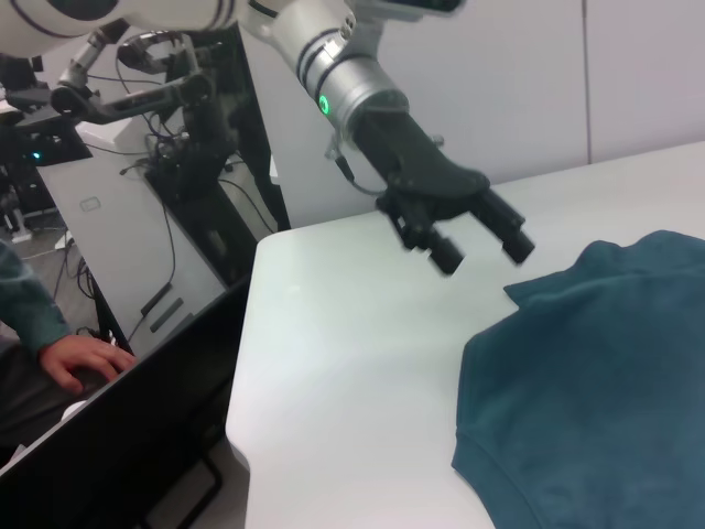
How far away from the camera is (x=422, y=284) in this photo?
0.650 meters

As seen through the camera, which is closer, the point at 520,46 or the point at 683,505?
the point at 683,505

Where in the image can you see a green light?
[324, 104]

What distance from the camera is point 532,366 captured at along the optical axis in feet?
1.625

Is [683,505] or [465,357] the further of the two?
[465,357]

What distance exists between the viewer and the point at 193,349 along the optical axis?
698 millimetres

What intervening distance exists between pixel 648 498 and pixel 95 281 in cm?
169.4

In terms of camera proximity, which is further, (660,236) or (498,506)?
(660,236)

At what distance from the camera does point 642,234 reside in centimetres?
64.2

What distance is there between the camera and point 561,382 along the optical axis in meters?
0.475

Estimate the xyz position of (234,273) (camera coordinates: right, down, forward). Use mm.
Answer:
(-353, 22, 1883)

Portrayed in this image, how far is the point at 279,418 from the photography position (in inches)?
20.19

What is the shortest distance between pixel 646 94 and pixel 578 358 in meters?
0.442

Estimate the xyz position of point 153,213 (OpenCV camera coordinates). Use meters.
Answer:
(-0.531, -0.136, 1.730)

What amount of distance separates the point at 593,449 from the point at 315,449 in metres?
0.185

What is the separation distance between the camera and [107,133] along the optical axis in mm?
1642

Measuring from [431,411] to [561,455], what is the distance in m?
0.098

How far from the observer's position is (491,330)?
532 mm
